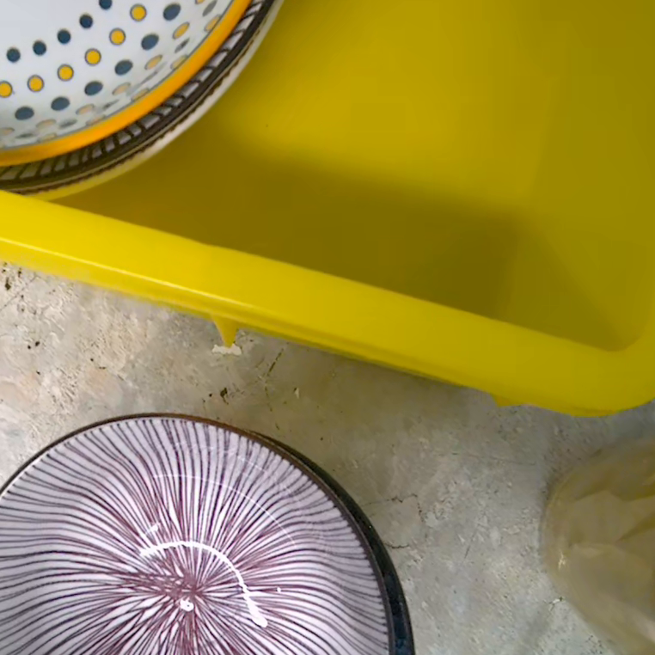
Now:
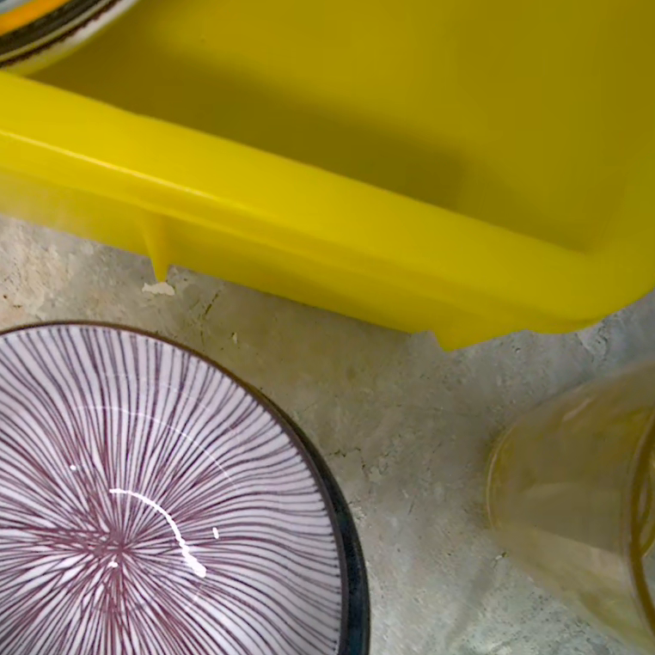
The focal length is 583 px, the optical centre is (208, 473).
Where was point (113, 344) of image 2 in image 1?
[188, 431]
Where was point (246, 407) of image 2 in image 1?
[303, 483]
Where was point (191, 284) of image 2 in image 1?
[256, 345]
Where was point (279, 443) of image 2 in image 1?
[332, 515]
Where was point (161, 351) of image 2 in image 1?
[229, 437]
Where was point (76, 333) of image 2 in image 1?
[157, 423]
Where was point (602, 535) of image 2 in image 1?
[641, 602]
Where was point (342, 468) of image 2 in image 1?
[400, 515]
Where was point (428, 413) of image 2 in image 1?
[484, 462]
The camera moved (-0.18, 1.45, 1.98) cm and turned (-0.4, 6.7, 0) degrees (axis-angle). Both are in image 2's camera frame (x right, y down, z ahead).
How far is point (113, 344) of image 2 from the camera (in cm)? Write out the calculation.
In image 1: (188, 431)
Lens distortion: small, but non-square pixels can throw off triangulation
Depth by eye ≈ 12.1 cm
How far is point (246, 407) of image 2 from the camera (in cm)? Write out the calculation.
In image 1: (303, 483)
Lens distortion: small
Corrected for the turn = (303, 483) rotated by (0.4, -6.7, 0) degrees = (234, 479)
Shift in y = 479 - 407 = 72 px
Pixels from centre = 479 - 473 = 6 px
Depth = (focal length * move down - pixels from centre * move ahead) / shift = (583 * 1.45 - 6 * 1.98) / 72 = (845.35 - 11.88) / 72 = 833.47 / 72 = 11.6 cm
